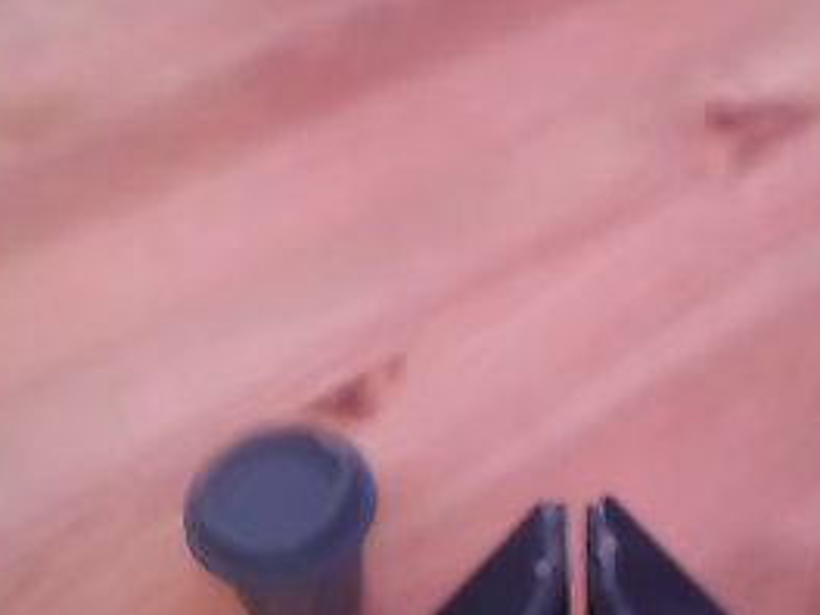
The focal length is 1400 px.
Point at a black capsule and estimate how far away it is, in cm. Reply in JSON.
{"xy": [281, 532], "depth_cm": 25.7}
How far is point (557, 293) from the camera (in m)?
0.36
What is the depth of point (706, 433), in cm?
32.0
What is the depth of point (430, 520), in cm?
30.7
